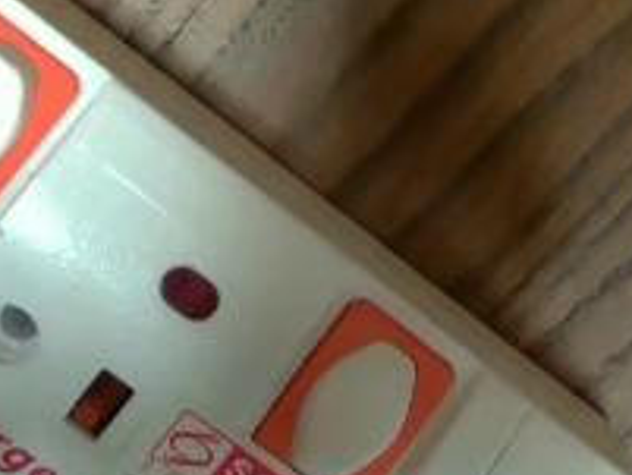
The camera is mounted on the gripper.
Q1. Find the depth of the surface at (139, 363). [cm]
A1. about 11.7 centimetres

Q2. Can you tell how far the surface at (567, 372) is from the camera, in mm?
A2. about 141 millimetres

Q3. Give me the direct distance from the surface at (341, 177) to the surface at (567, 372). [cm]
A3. about 4.1 centimetres

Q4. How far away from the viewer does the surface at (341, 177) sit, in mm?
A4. about 135 millimetres

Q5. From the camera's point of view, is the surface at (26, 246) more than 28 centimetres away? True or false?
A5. false

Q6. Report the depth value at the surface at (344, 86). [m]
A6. about 0.132 metres

